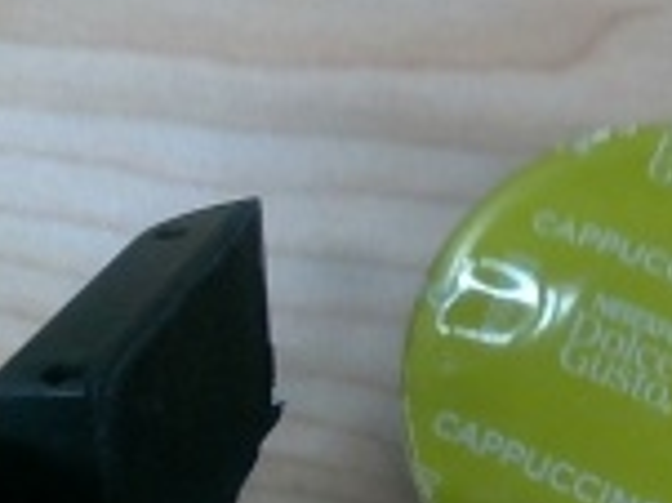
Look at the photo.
Give me the depth of pixel (425, 371). Answer in cm.
8.8
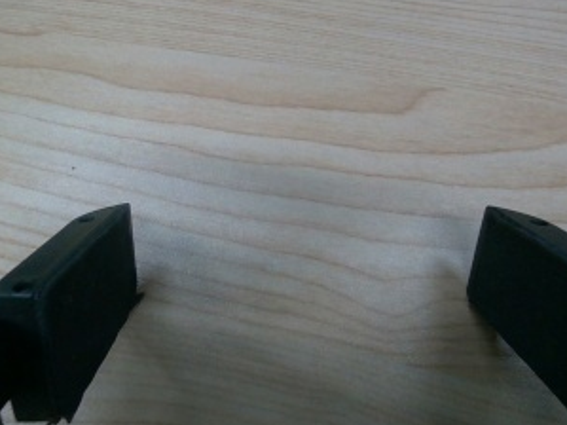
Give me the depth of pixel (431, 389). Answer in cm.
9.1
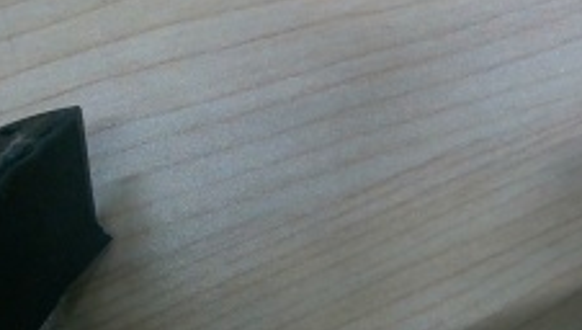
Give me the depth of pixel (109, 305). Answer in cm.
9.7
